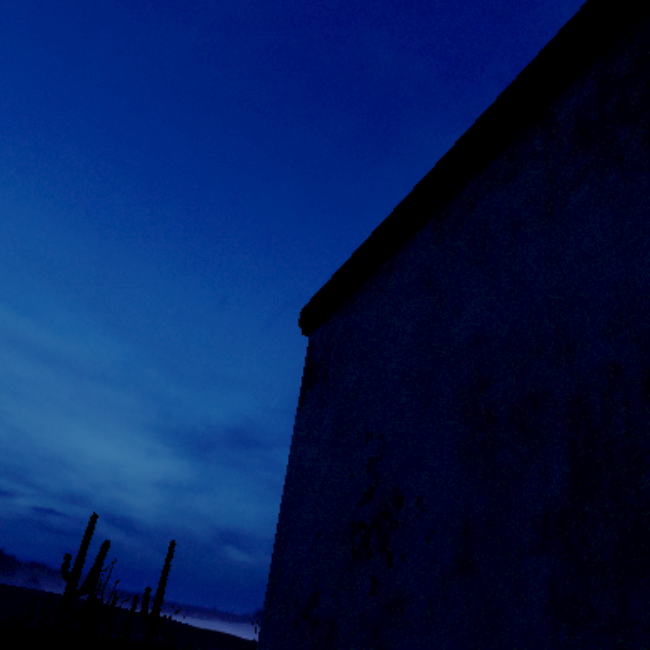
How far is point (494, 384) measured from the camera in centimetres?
217

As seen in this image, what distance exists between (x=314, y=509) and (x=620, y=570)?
2082 mm

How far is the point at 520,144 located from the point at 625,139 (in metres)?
0.68

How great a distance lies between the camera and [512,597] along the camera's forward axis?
167 centimetres

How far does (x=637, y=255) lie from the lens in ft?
5.85

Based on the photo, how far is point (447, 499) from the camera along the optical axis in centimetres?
215

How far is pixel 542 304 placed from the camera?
210 cm

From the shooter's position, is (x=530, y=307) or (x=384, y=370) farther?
(x=384, y=370)

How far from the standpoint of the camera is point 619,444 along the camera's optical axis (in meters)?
1.56

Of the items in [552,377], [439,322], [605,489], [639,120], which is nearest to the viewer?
[605,489]

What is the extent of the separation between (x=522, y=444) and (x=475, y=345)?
1.92ft

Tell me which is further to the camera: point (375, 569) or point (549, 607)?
point (375, 569)

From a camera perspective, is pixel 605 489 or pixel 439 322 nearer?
pixel 605 489

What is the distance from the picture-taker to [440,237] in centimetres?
306

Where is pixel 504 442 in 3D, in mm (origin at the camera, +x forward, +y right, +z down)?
(1987, 682, 450)

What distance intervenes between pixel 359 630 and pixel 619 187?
83.9 inches

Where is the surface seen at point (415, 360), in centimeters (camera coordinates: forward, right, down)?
(280, 48, 20)

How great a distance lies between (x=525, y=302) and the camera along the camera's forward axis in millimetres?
2192

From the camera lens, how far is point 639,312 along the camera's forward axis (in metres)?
1.69

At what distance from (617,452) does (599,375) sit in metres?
0.27

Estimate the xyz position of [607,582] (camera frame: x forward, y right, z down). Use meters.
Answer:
(1.42, 0.79, 0.72)

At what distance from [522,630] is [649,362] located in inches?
35.9

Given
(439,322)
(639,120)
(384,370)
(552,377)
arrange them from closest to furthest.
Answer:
1. (552,377)
2. (639,120)
3. (439,322)
4. (384,370)
